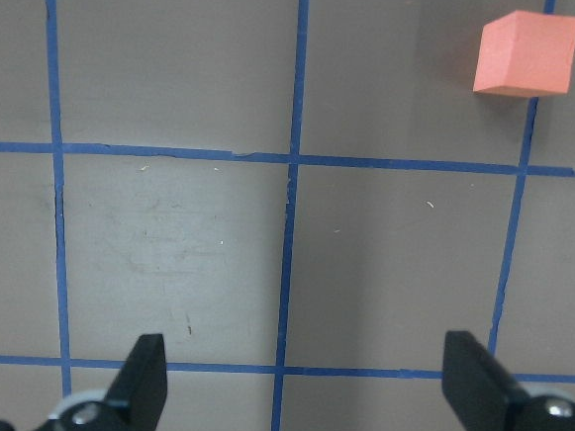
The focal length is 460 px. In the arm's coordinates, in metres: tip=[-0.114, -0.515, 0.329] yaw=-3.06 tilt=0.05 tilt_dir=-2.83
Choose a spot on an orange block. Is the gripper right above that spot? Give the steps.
Orange block: pixel (527, 47)
Where the gripper would land: (274, 205)
Offset right in the picture ~ 0.220 m
Offset up in the picture ~ 0.143 m
Picture right, in the arm's axes = (cos(yaw), sin(yaw)) = (cos(-3.06), sin(-3.06)) = (-0.997, -0.082)
Picture up, in the arm's axes = (-sin(yaw), cos(yaw)) = (0.082, -0.997)
Move = offset right * picture right + offset up * picture up = 0.220 * (-0.997, -0.082) + 0.143 * (0.082, -0.997) = (-0.208, -0.161) m
Goal = tip + move = (-0.114, -0.515) + (-0.208, -0.161) = (-0.322, -0.676) m
Length of the move = sqrt((-0.208)**2 + (-0.161)**2) = 0.263 m
Lined up (within 0.02 m)? 0.263 >= 0.02, so no
